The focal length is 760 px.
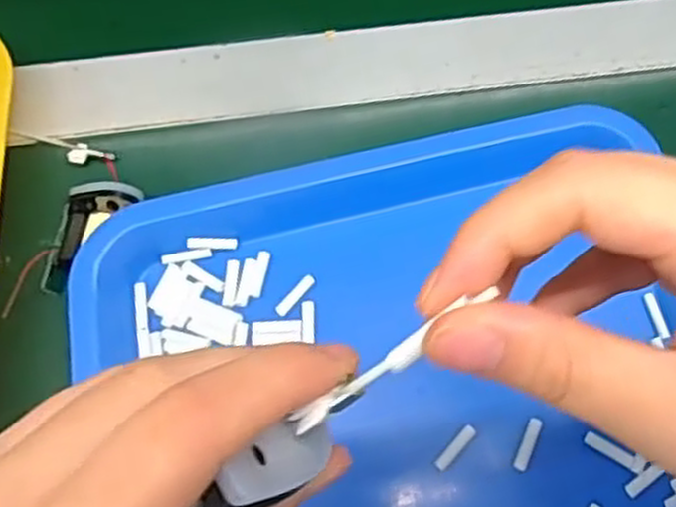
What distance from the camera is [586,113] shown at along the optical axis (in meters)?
0.374

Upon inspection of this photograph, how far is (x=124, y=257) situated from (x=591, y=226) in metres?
0.278

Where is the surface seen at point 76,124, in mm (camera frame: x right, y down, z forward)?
(-135, -70, 426)

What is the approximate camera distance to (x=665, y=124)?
0.403 meters

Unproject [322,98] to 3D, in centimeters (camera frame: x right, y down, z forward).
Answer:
(-0.8, -8.4, 41.3)

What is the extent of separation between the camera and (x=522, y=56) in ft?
1.345

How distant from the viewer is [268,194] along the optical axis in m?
0.395

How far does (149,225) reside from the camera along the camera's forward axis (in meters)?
0.384

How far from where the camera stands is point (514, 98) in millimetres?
405

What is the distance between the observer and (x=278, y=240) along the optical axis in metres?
0.388

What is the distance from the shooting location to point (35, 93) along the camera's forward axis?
43.6 centimetres

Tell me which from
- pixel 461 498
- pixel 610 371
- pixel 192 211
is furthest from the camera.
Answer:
pixel 192 211

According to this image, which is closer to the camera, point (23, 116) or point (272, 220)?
point (272, 220)

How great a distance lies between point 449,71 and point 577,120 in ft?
0.261

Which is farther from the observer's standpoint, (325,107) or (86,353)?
(325,107)

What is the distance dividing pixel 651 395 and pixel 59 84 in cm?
37.9

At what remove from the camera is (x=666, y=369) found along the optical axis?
146 millimetres

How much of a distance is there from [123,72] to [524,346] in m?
0.345

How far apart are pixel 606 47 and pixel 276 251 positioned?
0.710 feet

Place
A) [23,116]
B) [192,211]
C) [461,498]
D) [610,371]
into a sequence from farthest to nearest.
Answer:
1. [23,116]
2. [192,211]
3. [461,498]
4. [610,371]

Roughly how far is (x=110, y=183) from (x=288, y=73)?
107 mm

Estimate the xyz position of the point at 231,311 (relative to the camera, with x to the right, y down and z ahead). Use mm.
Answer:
(-48, 26, 378)

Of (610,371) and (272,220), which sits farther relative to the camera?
(272,220)
